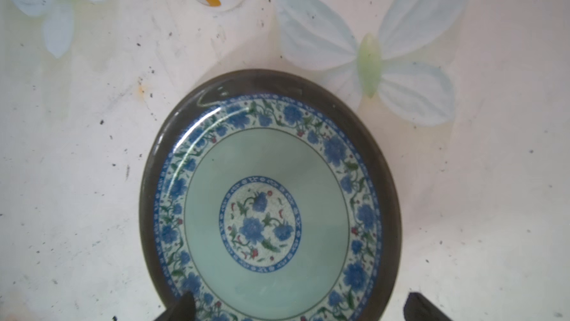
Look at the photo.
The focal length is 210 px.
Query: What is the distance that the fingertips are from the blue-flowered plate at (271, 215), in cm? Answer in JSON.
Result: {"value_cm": 4.8}
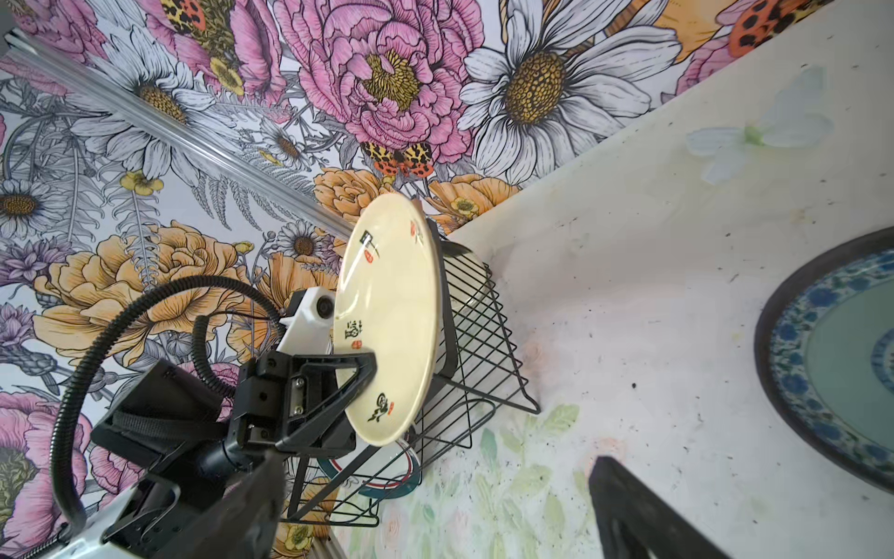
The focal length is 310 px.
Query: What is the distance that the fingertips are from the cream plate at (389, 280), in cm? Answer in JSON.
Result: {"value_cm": 14.4}
